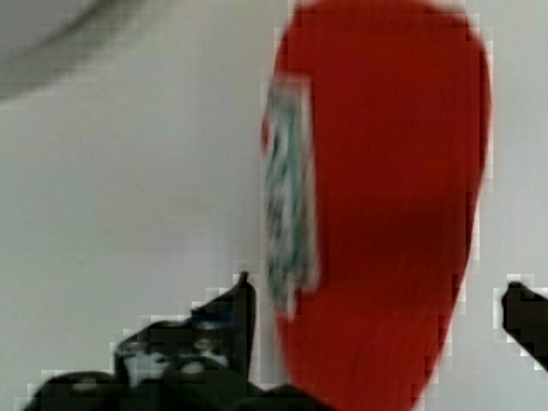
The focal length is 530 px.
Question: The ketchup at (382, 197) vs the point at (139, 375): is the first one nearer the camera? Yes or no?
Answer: no

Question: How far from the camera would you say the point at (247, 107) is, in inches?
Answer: 7.5 in

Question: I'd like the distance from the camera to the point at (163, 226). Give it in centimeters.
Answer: 19.0 cm

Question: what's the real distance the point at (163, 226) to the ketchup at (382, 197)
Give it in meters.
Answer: 0.078 m

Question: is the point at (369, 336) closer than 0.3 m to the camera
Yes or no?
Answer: yes

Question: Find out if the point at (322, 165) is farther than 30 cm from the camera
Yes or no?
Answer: no

